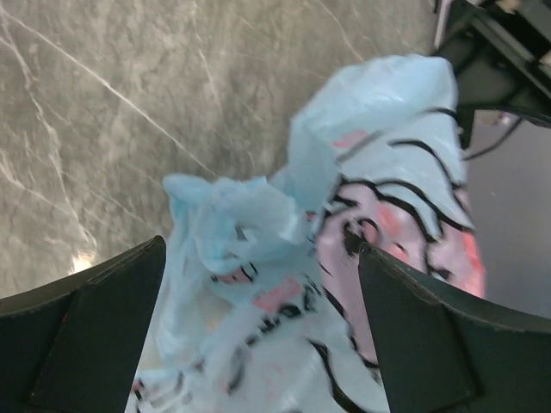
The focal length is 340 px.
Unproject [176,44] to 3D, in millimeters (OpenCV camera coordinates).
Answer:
(-90, -152, 310)

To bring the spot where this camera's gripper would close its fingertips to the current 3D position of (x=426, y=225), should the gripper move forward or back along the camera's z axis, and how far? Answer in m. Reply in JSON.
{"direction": "forward", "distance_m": 0.024}

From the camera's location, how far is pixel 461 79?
233mm

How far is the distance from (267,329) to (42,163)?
219 mm

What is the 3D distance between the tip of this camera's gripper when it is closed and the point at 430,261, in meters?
0.09

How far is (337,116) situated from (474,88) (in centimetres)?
10.6

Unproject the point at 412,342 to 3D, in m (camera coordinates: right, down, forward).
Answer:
(0.038, 0.037, 0.091)

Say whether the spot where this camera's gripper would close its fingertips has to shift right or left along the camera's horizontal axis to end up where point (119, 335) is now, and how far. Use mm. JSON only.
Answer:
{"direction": "left", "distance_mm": 44}

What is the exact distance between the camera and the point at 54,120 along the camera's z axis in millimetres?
270

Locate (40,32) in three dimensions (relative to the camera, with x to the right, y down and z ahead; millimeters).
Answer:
(-189, -142, 269)

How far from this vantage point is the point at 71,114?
0.28m

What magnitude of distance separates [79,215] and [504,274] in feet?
1.74

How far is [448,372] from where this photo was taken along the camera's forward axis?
72mm

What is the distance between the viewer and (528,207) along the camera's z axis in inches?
19.51

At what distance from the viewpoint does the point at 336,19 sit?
37.8 cm

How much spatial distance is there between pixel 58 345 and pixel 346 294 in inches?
6.03

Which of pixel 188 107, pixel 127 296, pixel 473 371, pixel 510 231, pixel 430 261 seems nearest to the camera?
pixel 473 371

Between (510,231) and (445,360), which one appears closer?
(445,360)

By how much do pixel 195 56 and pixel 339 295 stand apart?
25.4 cm

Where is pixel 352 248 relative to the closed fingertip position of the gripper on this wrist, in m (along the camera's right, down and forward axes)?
(0.051, 0.005, 0.044)

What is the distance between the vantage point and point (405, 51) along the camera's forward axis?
41.6cm

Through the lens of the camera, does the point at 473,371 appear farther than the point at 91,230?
No

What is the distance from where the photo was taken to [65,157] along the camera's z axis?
272 mm

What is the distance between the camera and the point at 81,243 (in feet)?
0.90

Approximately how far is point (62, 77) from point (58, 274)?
161 mm

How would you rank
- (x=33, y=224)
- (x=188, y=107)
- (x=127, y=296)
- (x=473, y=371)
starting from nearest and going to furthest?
(x=473, y=371) < (x=127, y=296) < (x=33, y=224) < (x=188, y=107)

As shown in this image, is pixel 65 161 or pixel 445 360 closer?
pixel 445 360
